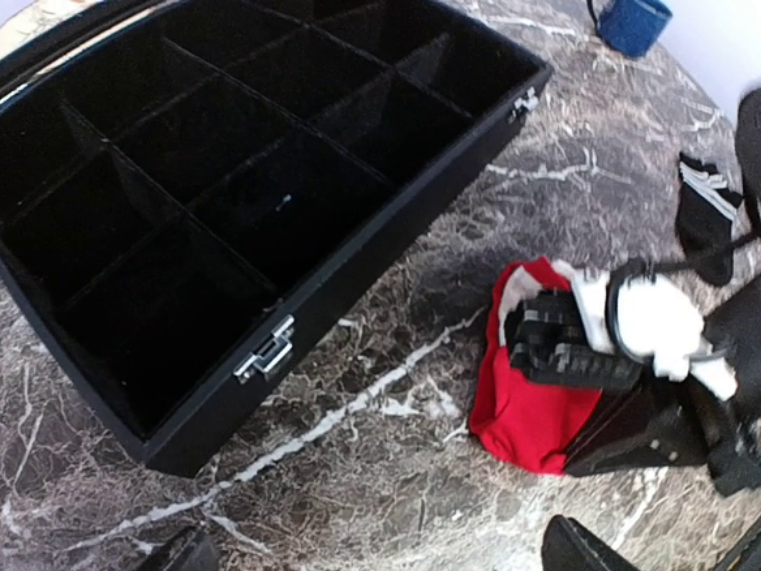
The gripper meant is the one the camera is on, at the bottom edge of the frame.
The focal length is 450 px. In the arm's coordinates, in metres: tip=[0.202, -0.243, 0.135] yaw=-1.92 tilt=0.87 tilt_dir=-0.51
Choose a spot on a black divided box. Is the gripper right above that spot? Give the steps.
Black divided box: at (154, 198)
Spot straight below the gripper: (333, 529)
Gap right in the image ≈ -0.105 m
Gap up in the image ≈ 0.159 m
Image right, in the arm's axes = (cos(yaw), sin(yaw)) = (cos(-1.92), sin(-1.92)) = (-0.342, -0.940)
Image up, in the arm's axes = (-sin(yaw), cos(yaw)) = (0.940, -0.342)
Move = gap right × image right + gap up × image up = -0.105 × (-0.342, -0.940) + 0.159 × (0.940, -0.342) = (0.185, 0.044) m
Target = tip + move = (0.202, -0.243) + (0.185, 0.044) = (0.387, -0.199) m
Length of the move = √(0.185² + 0.044²) = 0.190 m
Lined up (within 0.02 m)? 0.190 ≥ 0.02, so no
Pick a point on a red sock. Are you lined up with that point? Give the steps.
Red sock: at (525, 420)
Spot straight below the gripper: (333, 529)
Gap right in the image ≈ 0.098 m
Gap up in the image ≈ 0.053 m
Image right, in the arm's axes = (cos(yaw), sin(yaw)) = (cos(-1.92), sin(-1.92)) = (-0.342, -0.940)
Image up, in the arm's axes = (-sin(yaw), cos(yaw)) = (0.940, -0.342)
Move = gap right × image right + gap up × image up = 0.098 × (-0.342, -0.940) + 0.053 × (0.940, -0.342) = (0.016, -0.110) m
Target = tip + move = (0.202, -0.243) + (0.016, -0.110) = (0.218, -0.353) m
Length of the move = √(0.016² + (-0.110)²) = 0.111 m
Lined up (within 0.02 m)? 0.111 ≥ 0.02, so no
